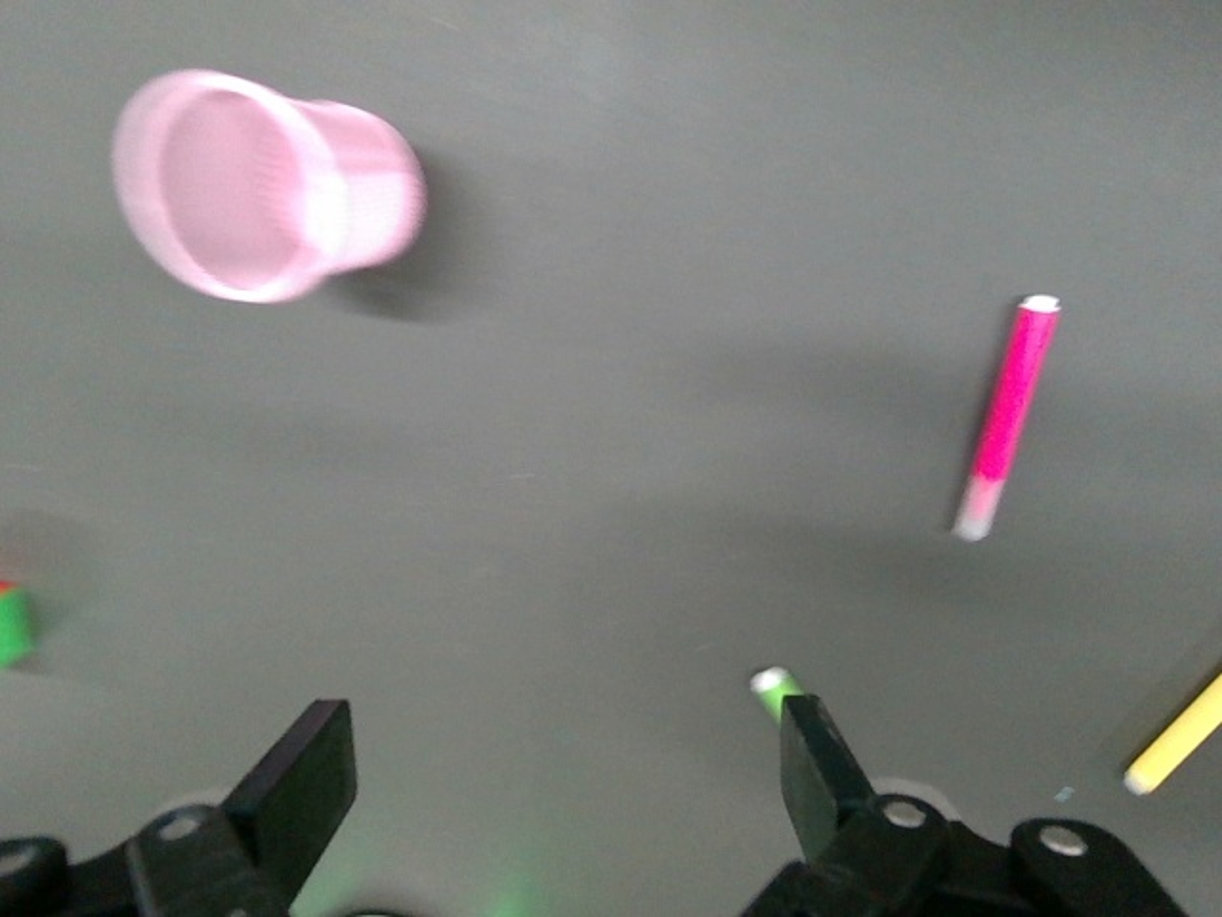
the pink cup at (256,191) measured width = 8 cm
measured depth of the pink cup at (256,191) = 38 cm
